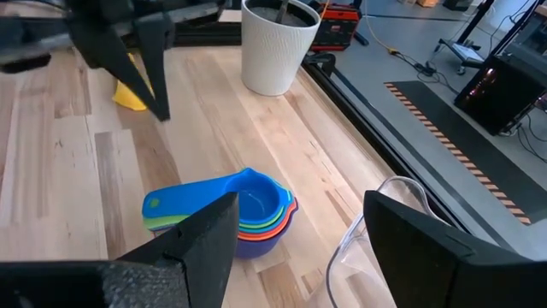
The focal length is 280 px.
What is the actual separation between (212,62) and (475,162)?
2.161 metres

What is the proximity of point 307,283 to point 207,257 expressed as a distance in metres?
0.263

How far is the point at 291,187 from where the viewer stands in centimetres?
38.4

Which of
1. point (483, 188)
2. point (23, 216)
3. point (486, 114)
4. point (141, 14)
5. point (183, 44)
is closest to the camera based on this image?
point (141, 14)

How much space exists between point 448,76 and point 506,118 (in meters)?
0.911

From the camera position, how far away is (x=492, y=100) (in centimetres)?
231.5

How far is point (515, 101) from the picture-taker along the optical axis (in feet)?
7.127

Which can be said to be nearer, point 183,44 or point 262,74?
point 262,74

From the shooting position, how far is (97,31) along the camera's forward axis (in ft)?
0.661

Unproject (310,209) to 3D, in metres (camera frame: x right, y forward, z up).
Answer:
(0.042, 0.369, -0.073)

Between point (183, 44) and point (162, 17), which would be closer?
point (162, 17)

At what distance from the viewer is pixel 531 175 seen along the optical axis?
2055 mm

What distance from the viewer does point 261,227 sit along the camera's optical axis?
262 mm

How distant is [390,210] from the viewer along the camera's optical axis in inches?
3.37

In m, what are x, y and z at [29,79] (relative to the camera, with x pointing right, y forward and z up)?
(-0.369, 0.406, 0.109)

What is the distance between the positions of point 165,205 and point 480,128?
281.4 centimetres

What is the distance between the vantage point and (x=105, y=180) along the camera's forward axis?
327mm
